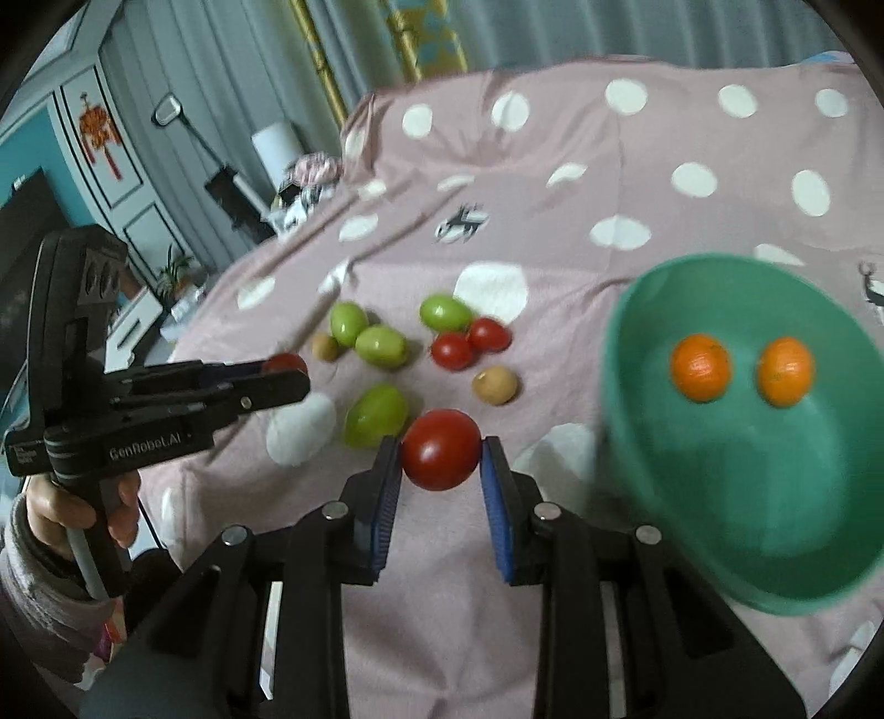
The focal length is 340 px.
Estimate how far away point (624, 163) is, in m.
0.389
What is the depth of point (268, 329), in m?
0.380
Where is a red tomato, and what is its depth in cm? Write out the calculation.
Position in the image: (440, 453)
Edges: (440, 409), (440, 490)
Span in the image = 490 - 409 = 81 px
Real span ~ 2.8 cm
Depth = focal length * real span / span in the image = 340 * 2.8 / 81 = 11.8 cm
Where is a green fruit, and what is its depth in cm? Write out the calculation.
Position in the image: (379, 413)
Edges: (349, 446), (401, 394)
Span in the image = sqrt((401 - 349)**2 + (446 - 394)**2) = 74 px
Real span ~ 4.9 cm
Depth = focal length * real span / span in the image = 340 * 4.9 / 74 = 22.5 cm
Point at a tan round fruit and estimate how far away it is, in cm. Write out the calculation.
Position in the image: (495, 385)
Edges: (481, 370), (510, 399)
Span in the image = sqrt((510 - 481)**2 + (399 - 370)**2) = 41 px
Real span ~ 2.6 cm
Depth = focal length * real span / span in the image = 340 * 2.6 / 41 = 21.6 cm
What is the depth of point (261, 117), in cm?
100.7
